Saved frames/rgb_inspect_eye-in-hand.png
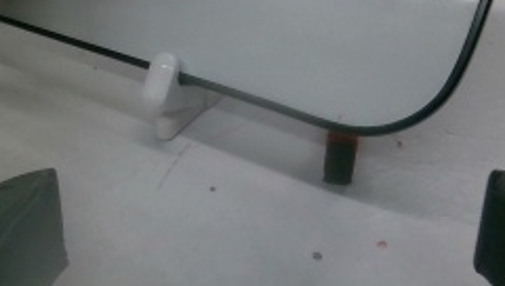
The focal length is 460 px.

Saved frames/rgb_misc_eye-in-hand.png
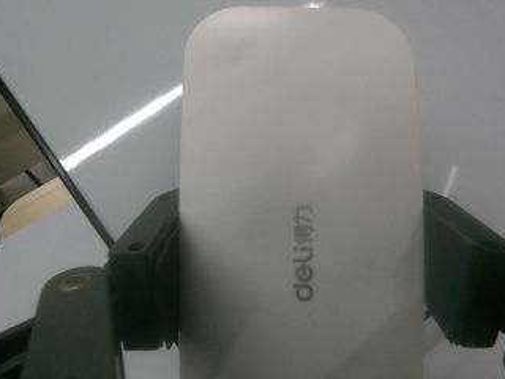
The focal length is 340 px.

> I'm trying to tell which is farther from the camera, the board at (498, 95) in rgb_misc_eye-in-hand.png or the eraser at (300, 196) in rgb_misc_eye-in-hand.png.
board
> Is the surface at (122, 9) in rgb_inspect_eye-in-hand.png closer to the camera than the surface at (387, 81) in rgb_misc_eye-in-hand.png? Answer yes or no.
no
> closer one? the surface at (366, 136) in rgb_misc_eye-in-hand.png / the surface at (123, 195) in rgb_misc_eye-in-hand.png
surface at (366, 136) in rgb_misc_eye-in-hand.png
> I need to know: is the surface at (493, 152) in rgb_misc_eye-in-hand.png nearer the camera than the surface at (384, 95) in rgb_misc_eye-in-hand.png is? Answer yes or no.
no
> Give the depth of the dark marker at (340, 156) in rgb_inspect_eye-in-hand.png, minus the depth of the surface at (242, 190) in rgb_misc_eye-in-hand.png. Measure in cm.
7.9
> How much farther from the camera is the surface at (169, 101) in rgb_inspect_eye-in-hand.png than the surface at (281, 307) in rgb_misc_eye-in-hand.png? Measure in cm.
9.6
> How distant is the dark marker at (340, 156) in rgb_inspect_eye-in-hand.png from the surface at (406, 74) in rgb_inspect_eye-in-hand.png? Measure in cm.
3.6
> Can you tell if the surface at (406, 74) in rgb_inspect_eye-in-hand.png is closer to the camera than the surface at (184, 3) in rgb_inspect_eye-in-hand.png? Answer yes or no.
yes
